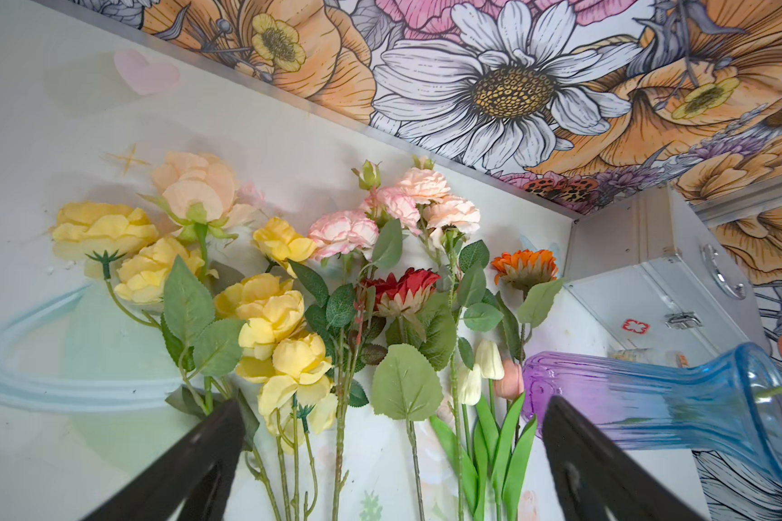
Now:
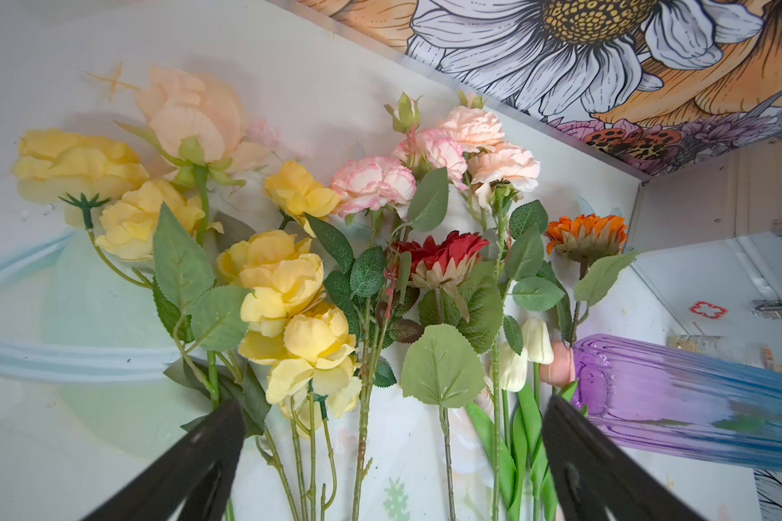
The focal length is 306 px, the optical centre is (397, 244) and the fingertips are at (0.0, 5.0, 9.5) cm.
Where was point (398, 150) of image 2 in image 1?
[364, 205]
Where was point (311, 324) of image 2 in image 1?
[295, 345]
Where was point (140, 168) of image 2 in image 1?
[152, 228]
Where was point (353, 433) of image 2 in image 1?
[331, 450]
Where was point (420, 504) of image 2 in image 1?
[393, 515]
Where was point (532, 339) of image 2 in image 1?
[484, 358]
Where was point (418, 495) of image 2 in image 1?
[391, 506]
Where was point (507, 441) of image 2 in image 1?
[469, 451]
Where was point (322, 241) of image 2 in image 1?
[302, 281]
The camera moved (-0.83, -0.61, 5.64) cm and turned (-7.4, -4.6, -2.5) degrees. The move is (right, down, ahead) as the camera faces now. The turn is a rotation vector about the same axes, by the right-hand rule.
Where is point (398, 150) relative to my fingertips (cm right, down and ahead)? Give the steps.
Same point in image 1: (364, 205)
Lens distortion: small, but non-square pixels can throw off triangulation
Depth by eye ≈ 27.8 cm
Right of the camera ≈ 0.1 cm
Down from the camera ≈ -8.0 cm
Offset = (right, down, depth) − fingertips = (0.1, -8.0, 27.8) − (0.0, 5.0, 9.5) = (0.1, -13.0, 18.3) cm
Is that point where the fingertips would close? no
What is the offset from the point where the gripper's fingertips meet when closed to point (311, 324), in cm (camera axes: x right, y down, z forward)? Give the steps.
Same point in image 1: (295, 345)
Lens distortion: small
Corrected for the turn = (295, 345) rotated by (7.4, 4.6, 2.5) degrees = (321, 297)
Disparity in y = 297 − 324 = -27 px
Pixels from centre = 297 − 244 = 53 px
Depth = (focal length × move down − pixels from centre × move ahead) / disparity = (306 × (-0.61) − 53 × 5.64) / (-27) = (-186.66 − 298.92) / (-27) = -485.58 / (-27) = 18.0 cm
Right of the camera ≈ -5.0 cm
Down from the camera ≈ 4.4 cm
Offset = (right, down, depth) − fingertips = (-5.0, 4.4, 18.0) − (0.0, 5.0, 9.5) = (-5.0, -0.6, 8.5) cm
Is that point where the fingertips would close? no
